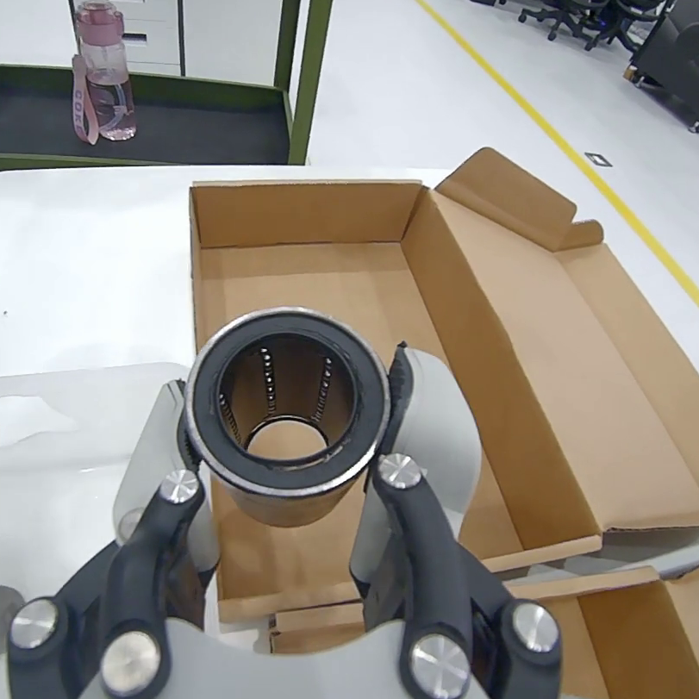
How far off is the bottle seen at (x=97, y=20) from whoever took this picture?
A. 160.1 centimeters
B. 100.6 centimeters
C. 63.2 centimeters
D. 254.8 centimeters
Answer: C
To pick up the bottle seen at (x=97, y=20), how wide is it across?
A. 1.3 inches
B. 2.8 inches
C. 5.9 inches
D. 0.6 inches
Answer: B
